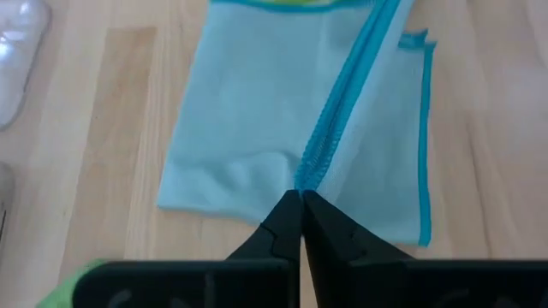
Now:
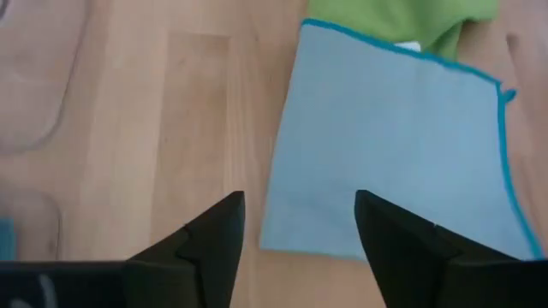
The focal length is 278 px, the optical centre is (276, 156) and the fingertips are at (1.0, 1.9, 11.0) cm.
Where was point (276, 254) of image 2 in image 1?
[172, 211]
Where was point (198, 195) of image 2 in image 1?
[116, 161]
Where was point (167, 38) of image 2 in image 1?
[105, 35]
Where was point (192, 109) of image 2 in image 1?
[119, 93]
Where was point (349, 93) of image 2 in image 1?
[255, 60]
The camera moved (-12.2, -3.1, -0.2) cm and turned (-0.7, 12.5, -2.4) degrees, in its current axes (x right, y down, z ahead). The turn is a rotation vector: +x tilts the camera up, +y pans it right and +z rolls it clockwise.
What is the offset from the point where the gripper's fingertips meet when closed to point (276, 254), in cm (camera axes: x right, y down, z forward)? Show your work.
Same point in image 1: (172, 211)
Lens distortion: small
Corrected for the turn = (172, 211) rotated by (0.7, -12.5, 2.4) degrees = (93, 207)
Parallax in x = 93 - 276 = -183 px
Pixels from centre = 93 - 276 = -183 px
Depth = (focal length * move right - pixels from centre * move ahead) / parallax = (278 * (-12.2) - (-183) * (-0.2)) / (-183) = (-3391.6 - 36.6) / (-183) = -3428.2 / (-183) = 18.7 cm
Right of the camera = (x - centre x) * depth / focal length = (276 - 276) * 18.7 / 278 = 0.0 cm
Down from the camera = (y - centre y) * depth / focal length = (254 - 156) * 18.7 / 278 = 6.6 cm
From the fingertips = (right, down, depth) - fingertips = (0.0, 6.6, 18.7) - (1.0, 1.9, 11.0) = (-1.0, 4.7, 7.7) cm
Between the fingers? no
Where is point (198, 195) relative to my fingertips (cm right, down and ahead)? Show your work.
Same point in image 1: (116, 161)
Lens distortion: small
Corrected for the turn = (116, 161) rotated by (0.7, -12.5, 2.4) degrees = (22, 149)
Parallax in x = 22 - 198 = -176 px
Pixels from centre = 22 - 276 = -254 px
Depth = (focal length * move right - pixels from centre * move ahead) / parallax = (278 * (-12.2) - (-254) * (-0.2)) / (-176) = (-3391.6 - 50.8) / (-176) = -3442.4 / (-176) = 19.6 cm
Right of the camera = (x - centre x) * depth / focal length = (198 - 276) * 19.6 / 278 = -5.5 cm
Down from the camera = (y - centre y) * depth / focal length = (195 - 156) * 19.6 / 278 = 2.7 cm
From the fingertips = (right, down, depth) - fingertips = (-5.5, 2.7, 19.6) - (1.0, 1.9, 11.0) = (-6.5, 0.8, 8.6) cm
Between the fingers? no
